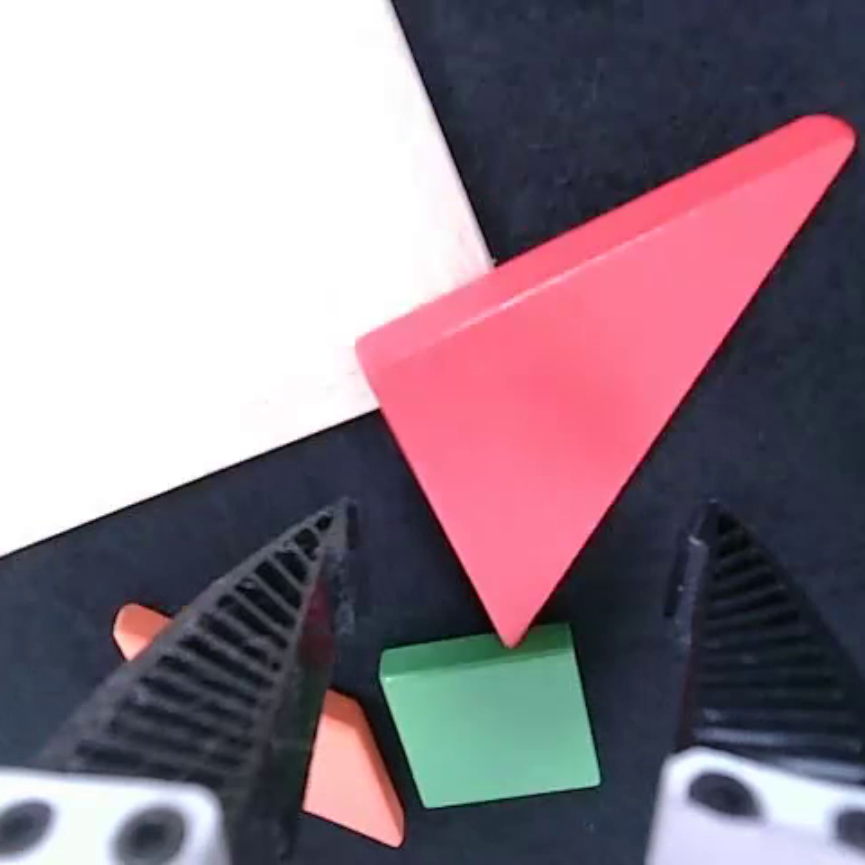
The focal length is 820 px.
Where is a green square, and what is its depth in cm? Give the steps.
Location: (491, 719)
Edges: (399, 731), (584, 704)
Size in the image = √((584 - 399)² + (731 - 704)²) = 187 px
Real size ≈ 3.5 cm
Depth = focal length · real size / size in the image = 820 · 3.5 / 187 = 15.3 cm
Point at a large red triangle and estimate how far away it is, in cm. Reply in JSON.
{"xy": [527, 386], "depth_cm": 12.1}
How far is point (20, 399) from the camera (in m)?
0.13
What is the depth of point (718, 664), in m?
0.10
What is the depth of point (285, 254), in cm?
12.1
